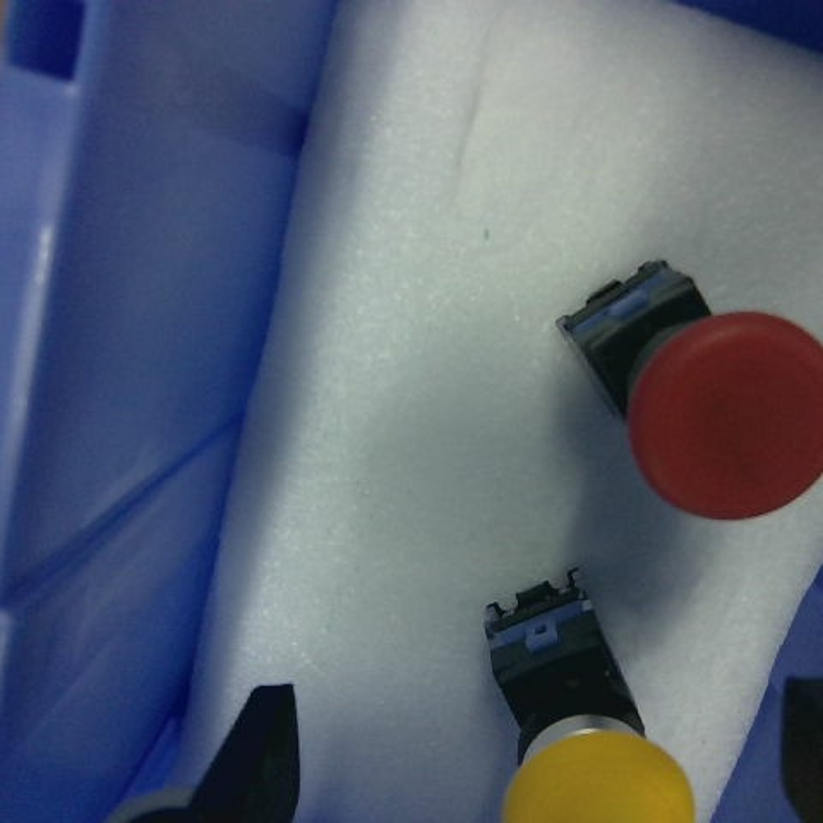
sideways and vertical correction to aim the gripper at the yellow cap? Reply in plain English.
12 mm to the right and 12 mm down.
